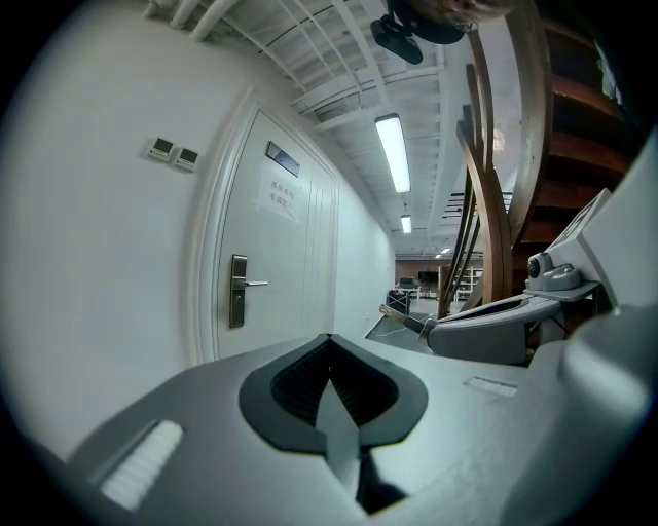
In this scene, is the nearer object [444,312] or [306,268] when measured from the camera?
[306,268]

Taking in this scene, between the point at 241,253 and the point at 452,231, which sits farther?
the point at 452,231

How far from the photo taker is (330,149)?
1.326 m

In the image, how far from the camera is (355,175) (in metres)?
1.874

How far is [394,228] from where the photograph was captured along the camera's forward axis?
13.372ft

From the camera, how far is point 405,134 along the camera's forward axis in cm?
122.1

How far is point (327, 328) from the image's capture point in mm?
1260

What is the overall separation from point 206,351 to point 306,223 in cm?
90.6

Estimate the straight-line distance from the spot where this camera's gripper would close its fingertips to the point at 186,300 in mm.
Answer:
617

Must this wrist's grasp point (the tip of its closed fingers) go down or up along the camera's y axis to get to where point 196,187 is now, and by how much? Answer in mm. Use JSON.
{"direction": "up", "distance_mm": 328}

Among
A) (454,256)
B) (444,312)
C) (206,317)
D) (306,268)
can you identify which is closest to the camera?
(206,317)

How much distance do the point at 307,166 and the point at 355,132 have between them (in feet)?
2.594

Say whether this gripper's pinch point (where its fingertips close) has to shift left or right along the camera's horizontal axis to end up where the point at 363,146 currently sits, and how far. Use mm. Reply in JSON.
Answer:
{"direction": "right", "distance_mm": 384}

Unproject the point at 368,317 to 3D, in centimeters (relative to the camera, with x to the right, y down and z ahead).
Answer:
(63.3, 92.0, 232.2)

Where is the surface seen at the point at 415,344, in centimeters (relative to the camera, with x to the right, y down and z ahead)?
(135.4, 132.0, 205.0)

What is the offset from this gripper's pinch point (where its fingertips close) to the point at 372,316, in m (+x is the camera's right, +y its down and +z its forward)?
(0.749, 0.927, 2.403)

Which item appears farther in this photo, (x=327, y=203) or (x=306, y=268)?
(x=327, y=203)

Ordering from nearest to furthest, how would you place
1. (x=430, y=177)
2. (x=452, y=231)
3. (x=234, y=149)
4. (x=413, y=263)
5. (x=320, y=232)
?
(x=234, y=149)
(x=320, y=232)
(x=430, y=177)
(x=452, y=231)
(x=413, y=263)

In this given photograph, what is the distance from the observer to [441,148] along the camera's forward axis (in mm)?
1210

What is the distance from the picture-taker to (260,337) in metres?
0.716

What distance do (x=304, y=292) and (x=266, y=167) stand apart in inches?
31.07

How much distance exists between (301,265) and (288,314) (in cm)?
32.1

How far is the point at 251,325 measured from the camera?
677 millimetres

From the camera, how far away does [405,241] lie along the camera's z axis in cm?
373.8

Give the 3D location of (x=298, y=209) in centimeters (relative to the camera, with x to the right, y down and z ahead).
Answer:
(-19.1, -32.7, 96.8)

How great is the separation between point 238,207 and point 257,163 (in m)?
0.268

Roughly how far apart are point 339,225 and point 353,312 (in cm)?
100.7
